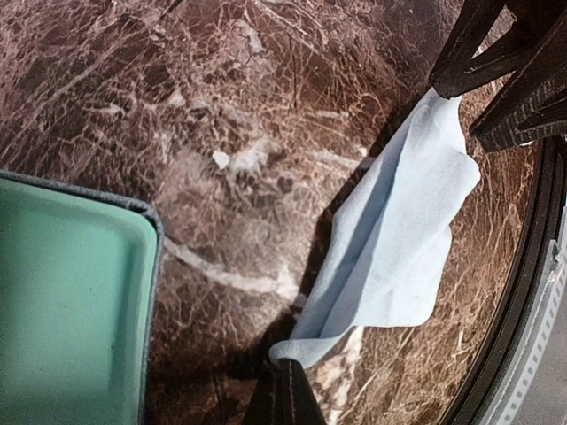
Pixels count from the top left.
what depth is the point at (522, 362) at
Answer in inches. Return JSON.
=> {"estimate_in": 6.3}
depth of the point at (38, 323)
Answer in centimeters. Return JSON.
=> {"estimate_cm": 7.0}
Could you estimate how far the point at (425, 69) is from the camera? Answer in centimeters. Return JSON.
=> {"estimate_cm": 13.0}
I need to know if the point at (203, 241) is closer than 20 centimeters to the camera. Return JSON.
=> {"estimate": true}
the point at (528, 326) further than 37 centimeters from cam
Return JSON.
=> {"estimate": false}
